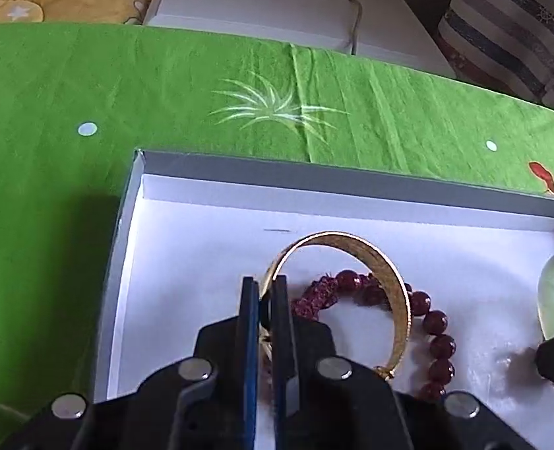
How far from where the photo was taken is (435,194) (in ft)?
0.632

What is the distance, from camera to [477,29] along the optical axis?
633 millimetres

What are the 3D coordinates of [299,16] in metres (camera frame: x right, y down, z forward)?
(0.039, -0.336, 0.599)

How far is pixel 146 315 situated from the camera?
0.148 metres

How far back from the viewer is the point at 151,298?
0.152m

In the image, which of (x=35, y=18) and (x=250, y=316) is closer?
(x=250, y=316)

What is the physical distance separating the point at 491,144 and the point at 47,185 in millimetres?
291

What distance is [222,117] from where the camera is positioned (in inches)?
8.68

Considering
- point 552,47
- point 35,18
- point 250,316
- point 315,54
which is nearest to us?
point 250,316

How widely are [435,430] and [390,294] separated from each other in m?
0.090

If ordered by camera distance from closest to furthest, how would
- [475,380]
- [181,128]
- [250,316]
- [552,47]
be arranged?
[250,316] < [475,380] < [181,128] < [552,47]

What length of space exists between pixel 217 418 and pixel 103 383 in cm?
5.8

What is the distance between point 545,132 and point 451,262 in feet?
0.710

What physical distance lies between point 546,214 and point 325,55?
0.619ft

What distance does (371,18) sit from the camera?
660 millimetres

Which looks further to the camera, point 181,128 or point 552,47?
point 552,47

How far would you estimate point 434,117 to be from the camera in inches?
10.58

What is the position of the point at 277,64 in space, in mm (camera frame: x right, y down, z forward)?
(1, -107, 258)

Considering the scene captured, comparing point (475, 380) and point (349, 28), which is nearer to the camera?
point (475, 380)

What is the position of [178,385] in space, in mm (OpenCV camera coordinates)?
(-19, 32, 75)

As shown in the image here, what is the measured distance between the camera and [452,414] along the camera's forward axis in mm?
66

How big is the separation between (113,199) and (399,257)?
13.7cm

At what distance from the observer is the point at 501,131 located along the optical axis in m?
0.285
